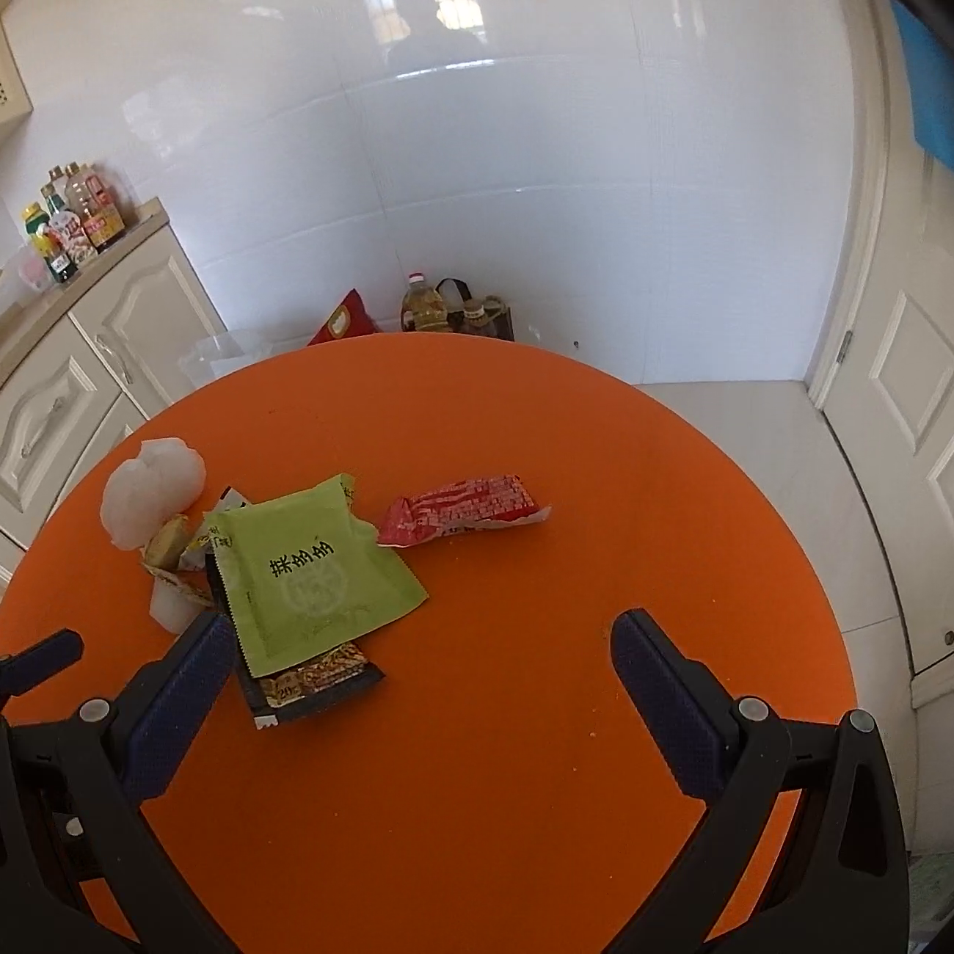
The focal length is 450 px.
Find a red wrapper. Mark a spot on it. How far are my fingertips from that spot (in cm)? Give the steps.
Where the fingertips would meet: pixel (422, 608), depth ≈ 12.9 cm
Red wrapper: pixel (489, 501), depth ≈ 20.2 cm
Forward = object depth − fingertip depth = 20.2 − 12.9 = 7.3 cm
Right of the fingertips ≈ 3.0 cm
Down from the fingertips ≈ -2.9 cm
Straight-line distance = √(forward² + right² + down²) = √(7.3² + 3.0² + (-2.9)²) = 8.4 cm
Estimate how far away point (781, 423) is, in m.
0.994
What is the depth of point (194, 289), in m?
1.048
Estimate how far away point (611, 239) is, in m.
0.877
